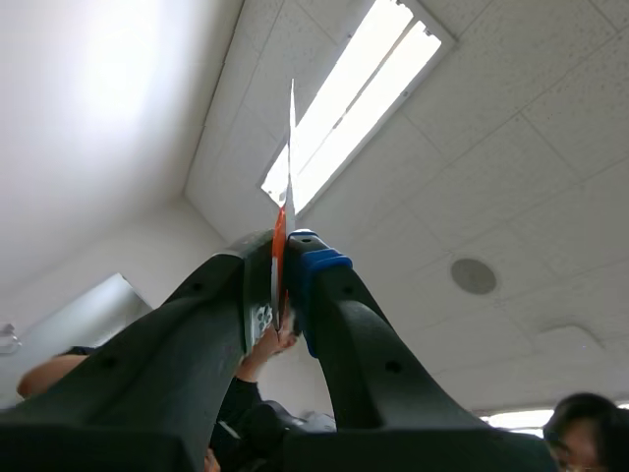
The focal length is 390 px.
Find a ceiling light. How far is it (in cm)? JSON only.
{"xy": [391, 46], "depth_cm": 124.7}
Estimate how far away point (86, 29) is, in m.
1.099
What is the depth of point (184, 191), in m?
2.530
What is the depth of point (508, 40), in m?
1.072
